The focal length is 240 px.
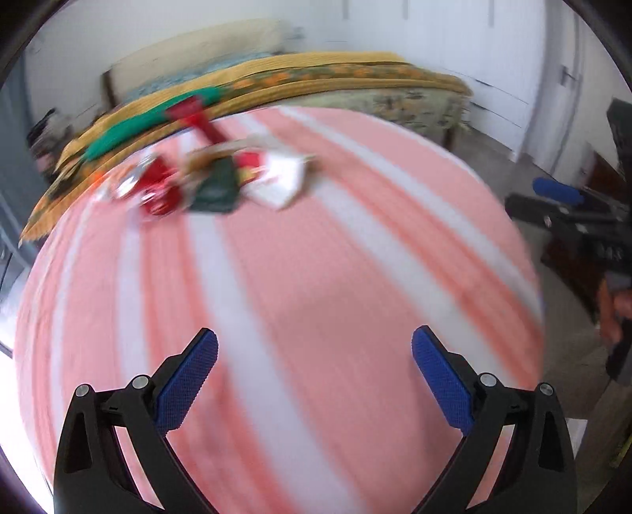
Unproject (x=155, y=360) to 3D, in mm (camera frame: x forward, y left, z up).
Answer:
(118, 100, -60)

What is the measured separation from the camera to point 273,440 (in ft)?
0.308

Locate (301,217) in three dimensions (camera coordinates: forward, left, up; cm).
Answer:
(19.0, 1.1, 3.8)

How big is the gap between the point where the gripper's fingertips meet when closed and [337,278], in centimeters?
3.7

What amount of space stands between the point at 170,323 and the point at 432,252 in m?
0.189

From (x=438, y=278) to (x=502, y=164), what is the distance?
1757 millimetres

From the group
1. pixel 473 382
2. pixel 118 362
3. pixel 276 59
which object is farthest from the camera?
pixel 276 59

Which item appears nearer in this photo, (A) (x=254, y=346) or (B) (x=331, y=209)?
(A) (x=254, y=346)

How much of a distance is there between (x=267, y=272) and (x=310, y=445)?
0.356 feet

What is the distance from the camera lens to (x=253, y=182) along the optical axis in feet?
0.695

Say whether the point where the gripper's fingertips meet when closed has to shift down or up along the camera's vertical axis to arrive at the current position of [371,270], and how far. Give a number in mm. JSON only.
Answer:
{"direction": "up", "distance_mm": 31}

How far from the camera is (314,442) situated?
93mm

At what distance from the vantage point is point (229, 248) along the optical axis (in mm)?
173

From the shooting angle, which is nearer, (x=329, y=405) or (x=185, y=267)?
(x=329, y=405)

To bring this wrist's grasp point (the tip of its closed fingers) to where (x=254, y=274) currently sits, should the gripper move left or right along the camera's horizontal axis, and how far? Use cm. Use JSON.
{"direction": "left", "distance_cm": 4.0}

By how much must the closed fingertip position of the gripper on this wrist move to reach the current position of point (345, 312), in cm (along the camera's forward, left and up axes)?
(0.7, -1.7, 0.7)

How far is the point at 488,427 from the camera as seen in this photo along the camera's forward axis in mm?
42

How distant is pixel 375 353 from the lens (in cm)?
12.1

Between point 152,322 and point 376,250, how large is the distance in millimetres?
165

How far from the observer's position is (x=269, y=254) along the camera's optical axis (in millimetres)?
167

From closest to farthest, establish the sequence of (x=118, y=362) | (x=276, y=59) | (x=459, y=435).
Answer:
(x=459, y=435), (x=118, y=362), (x=276, y=59)

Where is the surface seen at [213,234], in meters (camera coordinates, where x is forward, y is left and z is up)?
(0.183, 0.084, 0.025)

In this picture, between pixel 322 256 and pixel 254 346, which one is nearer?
pixel 254 346

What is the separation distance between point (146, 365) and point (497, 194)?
1451 mm

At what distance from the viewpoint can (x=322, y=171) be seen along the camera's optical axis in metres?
0.233

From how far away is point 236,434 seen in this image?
0.311 ft

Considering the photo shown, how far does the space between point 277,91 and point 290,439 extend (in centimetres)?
65.7
